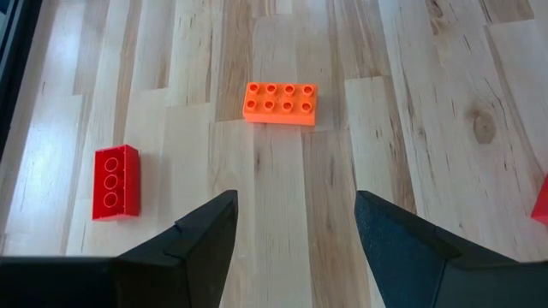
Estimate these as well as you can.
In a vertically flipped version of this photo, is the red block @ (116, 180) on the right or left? Left.
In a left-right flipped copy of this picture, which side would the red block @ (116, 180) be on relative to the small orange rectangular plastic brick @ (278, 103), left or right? Right.
